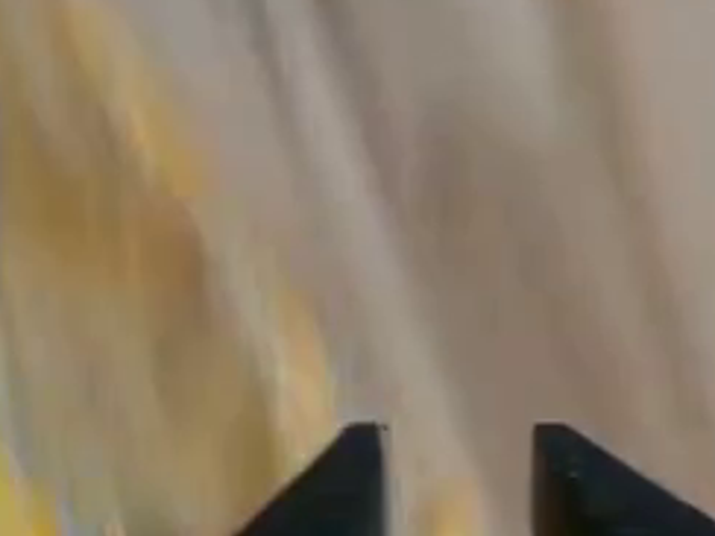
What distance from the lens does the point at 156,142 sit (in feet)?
0.642

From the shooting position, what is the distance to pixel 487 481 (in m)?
0.197

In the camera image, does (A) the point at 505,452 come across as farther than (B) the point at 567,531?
Yes

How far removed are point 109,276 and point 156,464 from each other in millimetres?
39

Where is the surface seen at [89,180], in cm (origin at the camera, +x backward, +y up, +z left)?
(-19.5, 1.8, 5.4)

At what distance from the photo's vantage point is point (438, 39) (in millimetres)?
198

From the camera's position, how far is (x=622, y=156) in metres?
0.199

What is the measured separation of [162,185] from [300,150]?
0.029 m

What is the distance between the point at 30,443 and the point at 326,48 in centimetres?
10.1

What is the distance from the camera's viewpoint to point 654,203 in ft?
0.654

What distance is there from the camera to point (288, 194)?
0.197 m

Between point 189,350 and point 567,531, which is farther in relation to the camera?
point 189,350

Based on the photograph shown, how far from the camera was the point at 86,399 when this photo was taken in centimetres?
19.4

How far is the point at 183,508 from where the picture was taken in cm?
19.5

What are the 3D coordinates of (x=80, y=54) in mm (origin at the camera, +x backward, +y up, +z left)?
(-195, 43, 56)

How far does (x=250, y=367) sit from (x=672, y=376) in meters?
0.088

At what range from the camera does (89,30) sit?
0.641 ft

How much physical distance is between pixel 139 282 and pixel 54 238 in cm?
1.9

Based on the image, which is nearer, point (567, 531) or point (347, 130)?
point (567, 531)

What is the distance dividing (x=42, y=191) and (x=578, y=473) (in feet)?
0.459

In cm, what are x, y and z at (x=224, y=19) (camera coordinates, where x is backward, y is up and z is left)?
(-19.7, 5.1, 2.7)
